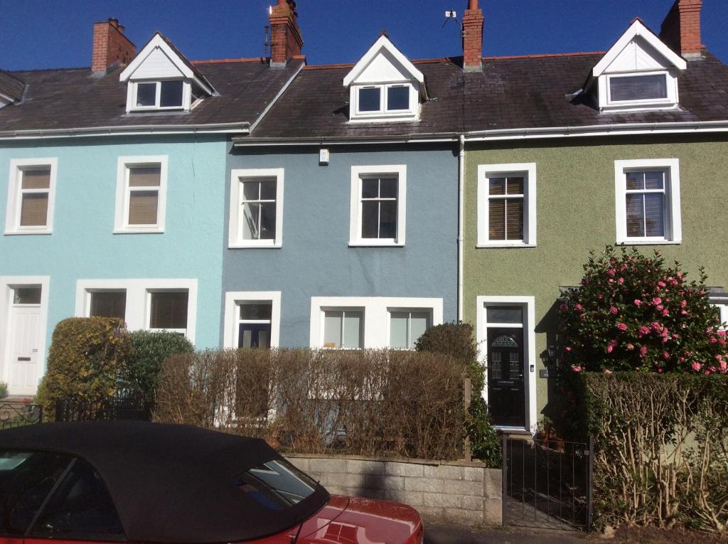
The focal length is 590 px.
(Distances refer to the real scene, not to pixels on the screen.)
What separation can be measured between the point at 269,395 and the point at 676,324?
648 cm

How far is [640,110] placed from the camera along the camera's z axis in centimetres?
1280

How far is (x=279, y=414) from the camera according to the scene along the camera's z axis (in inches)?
308

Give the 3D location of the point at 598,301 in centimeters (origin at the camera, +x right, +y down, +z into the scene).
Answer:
(402, 50, 1016)

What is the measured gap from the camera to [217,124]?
13.5 meters

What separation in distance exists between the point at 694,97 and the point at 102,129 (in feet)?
43.8

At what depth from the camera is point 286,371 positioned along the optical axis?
7812mm

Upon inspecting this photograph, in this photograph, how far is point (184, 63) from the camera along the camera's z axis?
1462 cm

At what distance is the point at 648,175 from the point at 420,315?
554 centimetres

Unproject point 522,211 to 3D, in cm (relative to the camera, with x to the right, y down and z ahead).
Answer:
(338, -128, 1257)

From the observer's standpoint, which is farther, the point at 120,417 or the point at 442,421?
the point at 120,417

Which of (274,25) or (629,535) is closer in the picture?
(629,535)

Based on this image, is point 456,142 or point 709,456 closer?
point 709,456

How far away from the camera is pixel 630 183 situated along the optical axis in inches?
483

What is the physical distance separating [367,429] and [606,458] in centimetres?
288

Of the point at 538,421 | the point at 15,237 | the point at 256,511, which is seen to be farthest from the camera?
the point at 15,237

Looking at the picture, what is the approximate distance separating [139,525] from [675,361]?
850 cm

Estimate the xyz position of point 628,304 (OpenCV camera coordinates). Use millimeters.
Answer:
(4418, 535, 9898)

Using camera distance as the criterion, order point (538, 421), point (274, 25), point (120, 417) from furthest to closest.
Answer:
point (274, 25)
point (538, 421)
point (120, 417)

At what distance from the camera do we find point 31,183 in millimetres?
14359

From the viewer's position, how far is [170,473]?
3.61m

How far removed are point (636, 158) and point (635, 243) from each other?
178 centimetres

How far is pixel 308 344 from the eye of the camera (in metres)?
12.6
